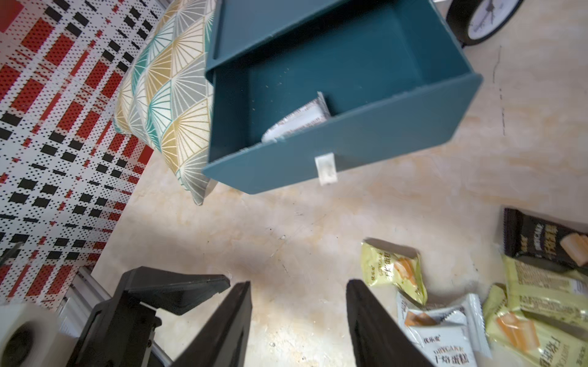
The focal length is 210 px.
How far does the TCP still need to travel forward to reach the level of the black packet at (533, 235)? Use a full sentence.

The black packet at (533, 235) lies ahead of the gripper tips, along the gripper axis, by 11.2 cm.

Would the gripper have to move left or right to meet the black packet at (533, 235)? Use a full sentence.

Relative to the end effector, the black packet at (533, 235) falls on the right.

How far are the gripper fingertips from the white packet at (313, 113)? Use a full sentence.

The straight-line distance between the gripper tips and the white packet at (313, 113) is 13.9 cm.

how much left or right till im lined up with the small pale yellow packet at (386, 268)
Use a full sentence.

The TCP must translate sideways to align with the small pale yellow packet at (386, 268), by 11.1 cm to the right.

remaining fingertip advance to the small pale yellow packet at (386, 268)? Use a full sentence.

Depth-wise, along the approach, the small pale yellow packet at (386, 268) lies in front of the fingers by 12.1 cm.

